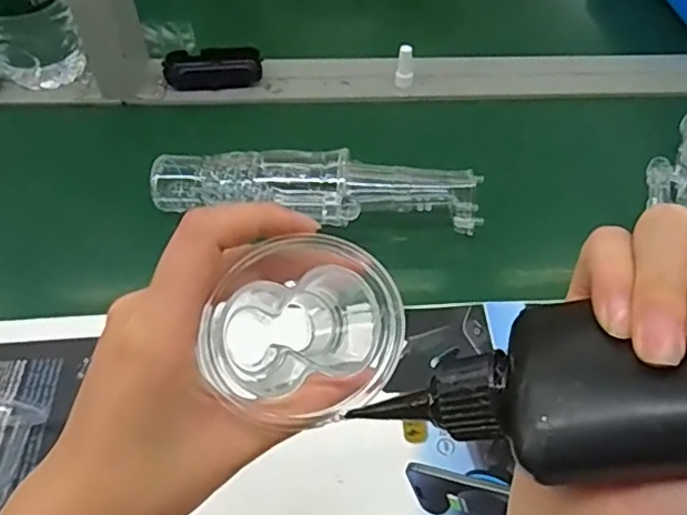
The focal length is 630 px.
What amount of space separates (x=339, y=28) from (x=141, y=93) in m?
0.432

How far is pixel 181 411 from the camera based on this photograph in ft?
0.680

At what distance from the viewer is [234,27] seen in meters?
1.029

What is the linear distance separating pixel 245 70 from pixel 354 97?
132 mm

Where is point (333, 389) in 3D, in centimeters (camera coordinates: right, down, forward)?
(-0.3, 4.7, 22.7)

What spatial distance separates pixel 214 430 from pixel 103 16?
58.5 centimetres

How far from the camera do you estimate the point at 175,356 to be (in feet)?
0.668

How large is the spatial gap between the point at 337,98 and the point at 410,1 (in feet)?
1.263

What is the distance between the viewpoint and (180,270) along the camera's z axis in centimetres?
20.5

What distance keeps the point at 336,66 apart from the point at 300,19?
319 millimetres

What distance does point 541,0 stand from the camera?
1011 millimetres

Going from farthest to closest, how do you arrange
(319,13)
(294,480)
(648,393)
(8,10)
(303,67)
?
(319,13), (303,67), (8,10), (294,480), (648,393)

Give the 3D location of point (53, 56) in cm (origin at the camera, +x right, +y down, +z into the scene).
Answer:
(-32.9, -23.0, 73.3)

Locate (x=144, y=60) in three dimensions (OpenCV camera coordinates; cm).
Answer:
(-22.8, -22.7, 73.4)

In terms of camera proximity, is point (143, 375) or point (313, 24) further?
point (313, 24)

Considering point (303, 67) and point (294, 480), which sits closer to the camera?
point (294, 480)

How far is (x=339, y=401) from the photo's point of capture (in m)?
0.228

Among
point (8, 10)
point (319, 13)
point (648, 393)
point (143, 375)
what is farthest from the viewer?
point (319, 13)

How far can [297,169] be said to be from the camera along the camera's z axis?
0.565 meters

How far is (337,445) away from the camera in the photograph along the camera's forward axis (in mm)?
453

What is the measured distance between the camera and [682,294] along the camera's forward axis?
16.2 cm

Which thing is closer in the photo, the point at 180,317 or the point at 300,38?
the point at 180,317

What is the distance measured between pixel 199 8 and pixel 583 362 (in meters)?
0.984
